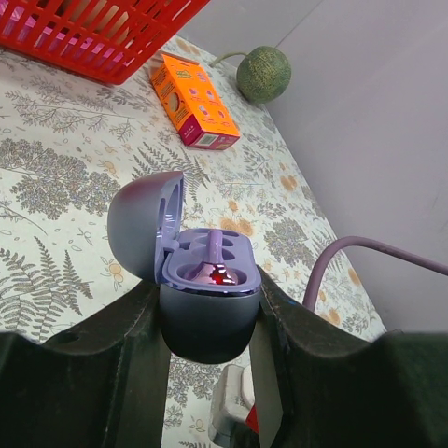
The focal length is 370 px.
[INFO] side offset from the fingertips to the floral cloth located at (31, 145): left by 17.9 centimeters
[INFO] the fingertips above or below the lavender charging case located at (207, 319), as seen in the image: above
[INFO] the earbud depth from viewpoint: 9.2 centimeters
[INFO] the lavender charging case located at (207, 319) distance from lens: 8.8 centimeters
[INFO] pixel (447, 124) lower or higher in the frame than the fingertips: higher
